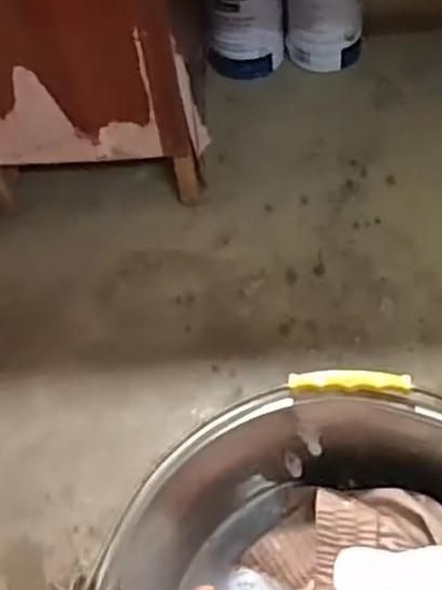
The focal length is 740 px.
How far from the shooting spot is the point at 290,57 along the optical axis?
46.85 inches

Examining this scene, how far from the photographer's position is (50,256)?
1038 millimetres

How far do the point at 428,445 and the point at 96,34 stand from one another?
548 mm

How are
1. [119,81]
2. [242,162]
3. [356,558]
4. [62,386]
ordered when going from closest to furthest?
1. [356,558]
2. [119,81]
3. [62,386]
4. [242,162]

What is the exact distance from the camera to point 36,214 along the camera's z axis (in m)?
1.074

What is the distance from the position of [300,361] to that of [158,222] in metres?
0.300

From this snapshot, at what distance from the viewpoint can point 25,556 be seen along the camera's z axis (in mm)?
819

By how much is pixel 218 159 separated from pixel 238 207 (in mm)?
83

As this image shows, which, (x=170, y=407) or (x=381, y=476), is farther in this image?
(x=170, y=407)

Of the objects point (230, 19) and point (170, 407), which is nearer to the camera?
point (170, 407)

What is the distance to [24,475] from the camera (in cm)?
87.2

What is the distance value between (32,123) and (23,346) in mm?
288

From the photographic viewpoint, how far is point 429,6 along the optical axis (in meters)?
1.160

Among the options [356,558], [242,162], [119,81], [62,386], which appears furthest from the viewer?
[242,162]

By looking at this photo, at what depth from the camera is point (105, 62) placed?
827 millimetres

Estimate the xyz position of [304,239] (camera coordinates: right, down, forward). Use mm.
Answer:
(116, -78, 1015)

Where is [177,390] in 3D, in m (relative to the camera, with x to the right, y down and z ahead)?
(-0.051, 0.115, 0.919)

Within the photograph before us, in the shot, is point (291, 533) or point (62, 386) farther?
point (62, 386)

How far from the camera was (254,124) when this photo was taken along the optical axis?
3.643 feet

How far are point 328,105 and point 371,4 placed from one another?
0.214m

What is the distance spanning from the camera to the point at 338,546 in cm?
58.5

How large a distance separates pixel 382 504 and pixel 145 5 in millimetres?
546

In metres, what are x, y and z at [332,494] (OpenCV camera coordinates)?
(0.089, 0.158, 0.597)
